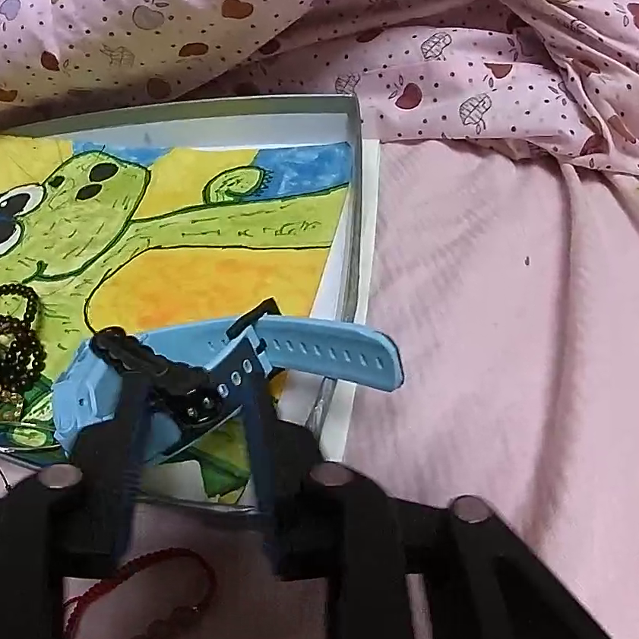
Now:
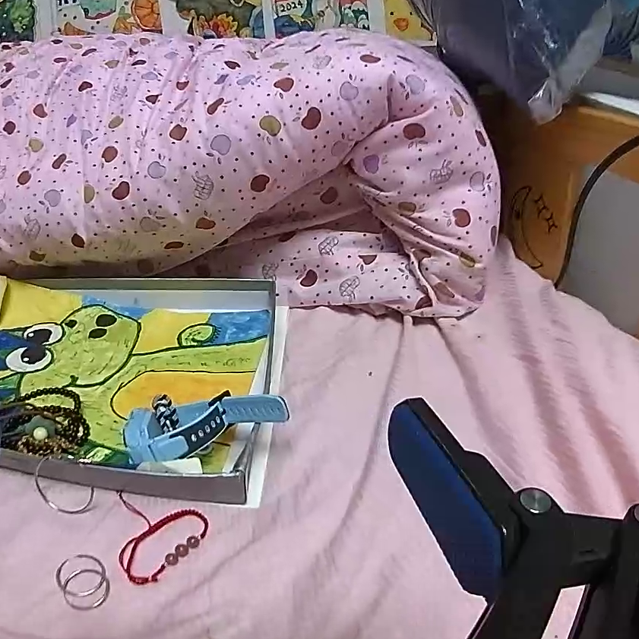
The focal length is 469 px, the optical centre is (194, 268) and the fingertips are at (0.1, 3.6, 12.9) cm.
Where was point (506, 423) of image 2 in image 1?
out of view
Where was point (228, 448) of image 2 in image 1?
[276, 408]
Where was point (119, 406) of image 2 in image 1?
[97, 314]
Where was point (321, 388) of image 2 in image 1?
[446, 282]
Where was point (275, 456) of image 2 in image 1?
[363, 430]
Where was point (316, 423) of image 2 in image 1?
[442, 357]
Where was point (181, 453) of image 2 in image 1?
[168, 447]
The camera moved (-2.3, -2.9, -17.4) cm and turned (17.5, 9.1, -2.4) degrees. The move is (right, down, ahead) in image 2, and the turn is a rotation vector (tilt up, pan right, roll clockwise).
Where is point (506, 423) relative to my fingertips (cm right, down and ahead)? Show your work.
Same point in image 1: out of view, so can't triangulate
Depth ≈ 26.1 cm
Right of the camera ≈ 21.8 cm
Down from the camera ≈ 10.9 cm
Offset = (right, down, depth) - fingertips = (21.8, 10.9, 26.1) - (0.1, 3.6, 12.9) = (21.7, 7.3, 13.2) cm
Is that point where the fingertips would close? no
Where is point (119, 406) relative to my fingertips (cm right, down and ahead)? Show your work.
Same point in image 1: (97, 314)
Lens distortion: small
With the camera's turn undone = (97, 314) rotated by (-17.5, -9.1, 2.4) degrees = (-2, 468)
Shift in x = -2 - 119 = -121 px
Pixels from centre = -2 - 194 = -196 px
Depth = (focal length · move right - pixels from centre · move ahead) / shift = (469 · (-2.3) - (-196) · (-17.4)) / (-121) = (-1078.7 - 3410.4) / (-121) = -4489.1 / (-121) = 37.1 cm
Right of the camera ≈ -6.1 cm
Down from the camera ≈ 11.4 cm
Offset = (right, down, depth) - fingertips = (-6.1, 11.4, 37.1) - (0.1, 3.6, 12.9) = (-6.2, 7.8, 24.2) cm
Is that point where the fingertips would close? no
